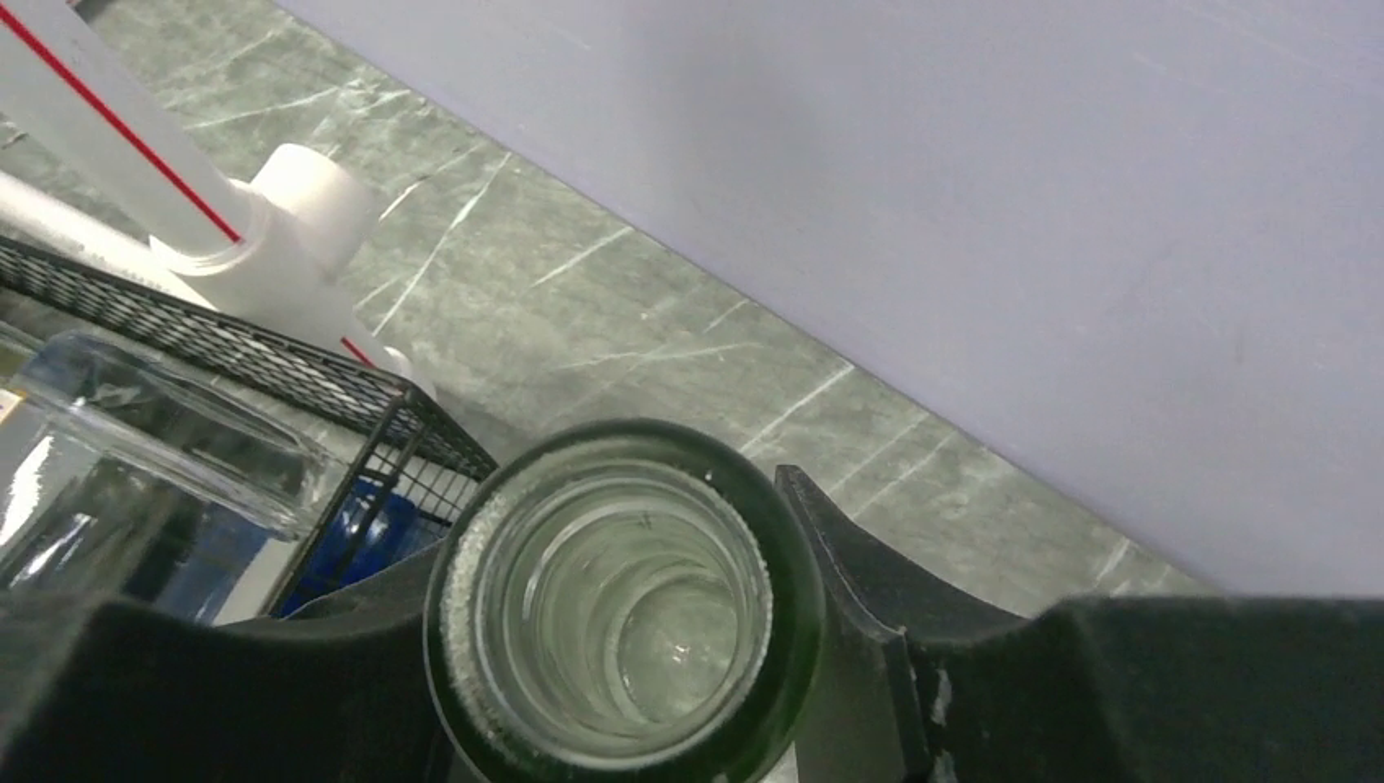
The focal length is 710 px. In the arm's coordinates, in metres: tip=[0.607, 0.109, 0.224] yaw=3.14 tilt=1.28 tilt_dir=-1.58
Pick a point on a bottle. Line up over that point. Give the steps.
Bottle: pixel (622, 612)
Going straight down, the gripper lands at: (690, 598)
Error right in the picture ≈ -0.004 m
Error up in the picture ≈ -0.033 m
Picture right, in the arm's axes = (cos(yaw), sin(yaw)) = (cos(3.14), sin(3.14)) = (-1.000, 0.002)
Picture up, in the arm's axes = (-sin(yaw), cos(yaw)) = (-0.002, -1.000)
Move = error right · picture right + error up · picture up = -0.004 · (-1.000, 0.002) + (-0.033) · (-0.002, -1.000) = (0.004, 0.033) m
Target = tip + move = (0.607, 0.109) + (0.004, 0.033) = (0.611, 0.142) m
Distance to move = √(0.004² + 0.033²) = 0.033 m
Lined up before the move (within 0.02 m)? 0.033 ≥ 0.02, so no
